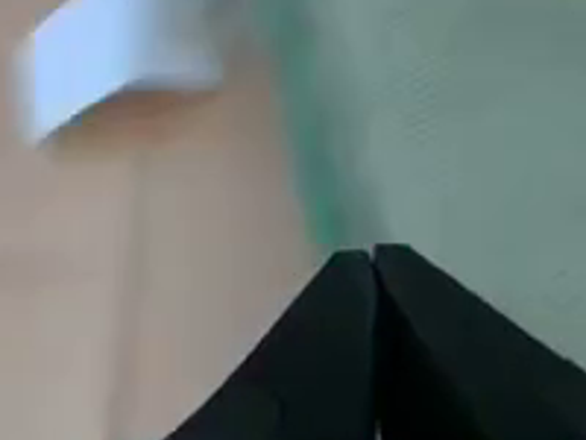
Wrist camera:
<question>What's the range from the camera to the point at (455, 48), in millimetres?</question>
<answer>196</answer>
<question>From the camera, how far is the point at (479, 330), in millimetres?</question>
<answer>83</answer>
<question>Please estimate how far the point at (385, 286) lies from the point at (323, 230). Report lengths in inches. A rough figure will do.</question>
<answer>4</answer>
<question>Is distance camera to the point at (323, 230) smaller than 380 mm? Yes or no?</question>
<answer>Yes</answer>
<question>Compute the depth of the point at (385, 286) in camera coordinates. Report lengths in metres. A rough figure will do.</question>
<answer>0.09</answer>
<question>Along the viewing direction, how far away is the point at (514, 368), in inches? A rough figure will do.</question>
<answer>3</answer>
